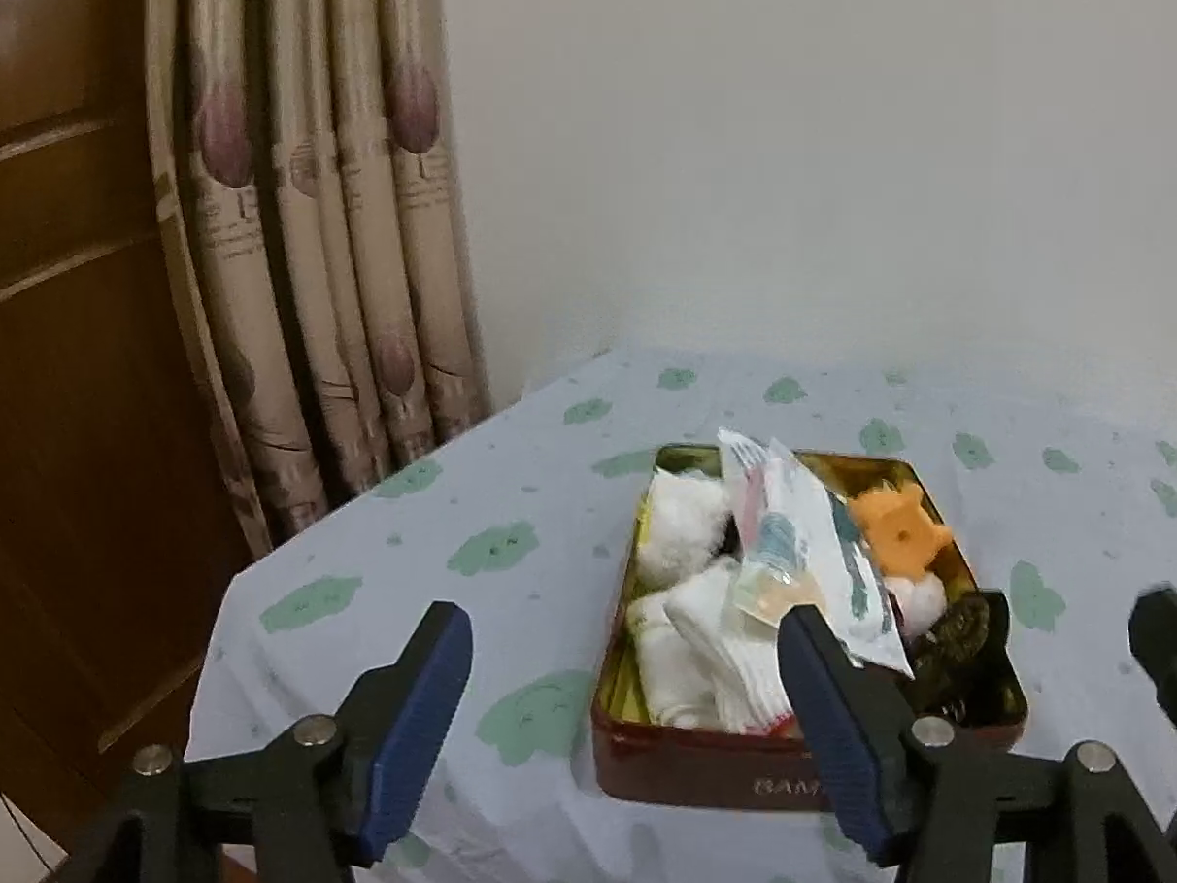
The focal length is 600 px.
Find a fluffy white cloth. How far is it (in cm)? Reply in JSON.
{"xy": [689, 509], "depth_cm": 30.0}
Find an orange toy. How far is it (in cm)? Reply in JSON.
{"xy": [905, 540], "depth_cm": 29.5}
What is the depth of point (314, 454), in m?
0.73
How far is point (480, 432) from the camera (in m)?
0.55
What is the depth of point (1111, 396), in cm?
52.9
